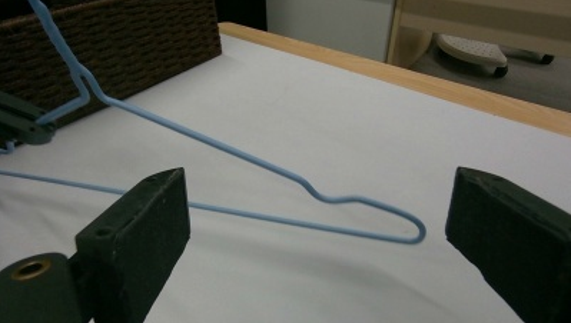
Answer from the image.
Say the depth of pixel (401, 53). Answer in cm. 155.9
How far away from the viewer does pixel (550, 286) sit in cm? 6.5
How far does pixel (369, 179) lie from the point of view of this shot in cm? 30.1
